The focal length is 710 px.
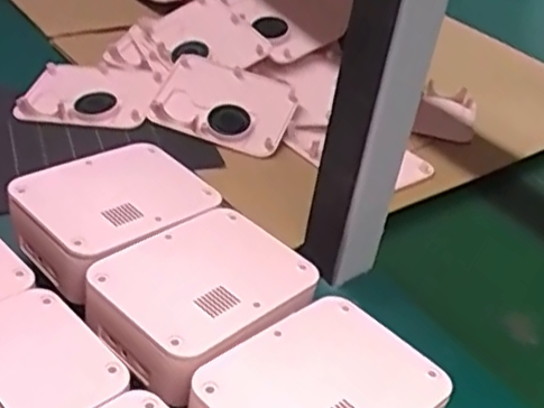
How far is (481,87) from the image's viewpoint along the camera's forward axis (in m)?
0.783

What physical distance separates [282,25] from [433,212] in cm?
26.4

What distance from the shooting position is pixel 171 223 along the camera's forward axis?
48.4 cm

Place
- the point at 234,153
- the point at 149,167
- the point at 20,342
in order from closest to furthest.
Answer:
the point at 20,342
the point at 149,167
the point at 234,153

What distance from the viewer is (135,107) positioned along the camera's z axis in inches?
25.33

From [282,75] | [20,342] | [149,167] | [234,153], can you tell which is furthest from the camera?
[282,75]

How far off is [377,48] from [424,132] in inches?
12.01

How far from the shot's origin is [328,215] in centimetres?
49.9

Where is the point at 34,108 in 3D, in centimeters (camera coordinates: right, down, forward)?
(-21.4, -8.6, 63.8)

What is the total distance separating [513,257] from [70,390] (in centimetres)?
43.2

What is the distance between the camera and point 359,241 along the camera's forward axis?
0.504m

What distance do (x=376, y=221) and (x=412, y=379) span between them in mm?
133

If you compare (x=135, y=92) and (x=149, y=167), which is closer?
(x=149, y=167)

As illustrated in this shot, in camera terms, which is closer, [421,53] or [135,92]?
[421,53]

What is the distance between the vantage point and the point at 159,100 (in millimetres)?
651

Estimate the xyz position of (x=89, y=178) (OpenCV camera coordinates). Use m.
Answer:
(-0.131, -0.018, 0.509)

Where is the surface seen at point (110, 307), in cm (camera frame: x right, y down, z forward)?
(-9.8, 6.3, 43.2)

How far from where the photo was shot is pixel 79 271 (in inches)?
17.50

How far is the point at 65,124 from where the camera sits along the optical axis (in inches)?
25.70

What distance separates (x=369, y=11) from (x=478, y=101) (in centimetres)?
39.1

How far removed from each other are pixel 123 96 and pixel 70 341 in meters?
0.310

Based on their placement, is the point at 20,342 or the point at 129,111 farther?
the point at 129,111

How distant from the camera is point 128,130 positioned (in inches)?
25.03
